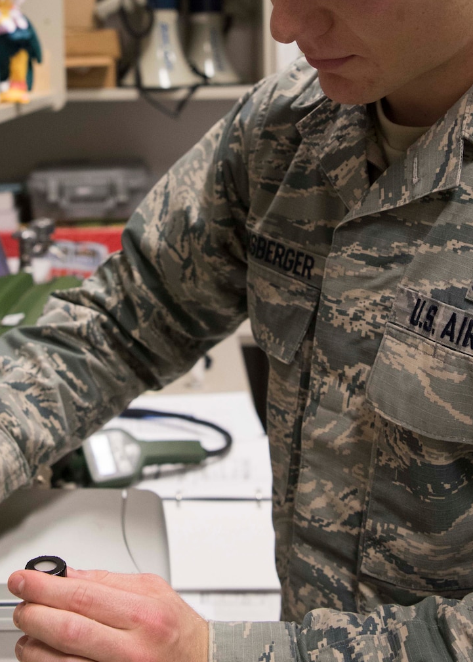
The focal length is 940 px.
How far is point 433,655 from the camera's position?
0.67 meters

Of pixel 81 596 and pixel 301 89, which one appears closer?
pixel 81 596

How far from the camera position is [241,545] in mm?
1244

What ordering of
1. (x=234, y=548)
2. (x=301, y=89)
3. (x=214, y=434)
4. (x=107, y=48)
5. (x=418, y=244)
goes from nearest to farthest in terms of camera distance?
(x=418, y=244) < (x=301, y=89) < (x=234, y=548) < (x=214, y=434) < (x=107, y=48)

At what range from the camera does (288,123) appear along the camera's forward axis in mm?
893

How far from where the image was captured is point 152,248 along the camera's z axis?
37.8 inches

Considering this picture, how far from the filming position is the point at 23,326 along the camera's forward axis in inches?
40.1

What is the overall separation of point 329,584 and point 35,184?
1.97 meters

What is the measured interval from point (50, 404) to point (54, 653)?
0.34 meters

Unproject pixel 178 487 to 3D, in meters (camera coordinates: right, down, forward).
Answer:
(-0.09, 0.23, 1.39)

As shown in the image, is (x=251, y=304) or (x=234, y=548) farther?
(x=234, y=548)

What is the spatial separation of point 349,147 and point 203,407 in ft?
3.14

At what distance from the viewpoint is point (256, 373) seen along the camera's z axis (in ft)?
8.34

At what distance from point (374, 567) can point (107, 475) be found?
0.53 metres

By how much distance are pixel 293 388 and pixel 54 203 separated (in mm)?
1855

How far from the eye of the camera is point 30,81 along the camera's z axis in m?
1.81

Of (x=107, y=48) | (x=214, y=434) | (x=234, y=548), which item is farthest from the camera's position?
(x=107, y=48)

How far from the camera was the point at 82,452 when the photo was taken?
127 cm

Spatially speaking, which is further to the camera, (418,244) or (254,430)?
(254,430)

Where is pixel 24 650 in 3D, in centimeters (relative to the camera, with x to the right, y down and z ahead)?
(-14, 20, 60)

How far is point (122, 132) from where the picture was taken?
292 cm

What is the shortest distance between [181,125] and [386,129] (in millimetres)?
2168

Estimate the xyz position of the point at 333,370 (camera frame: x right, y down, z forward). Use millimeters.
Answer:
(82, 33, 804)
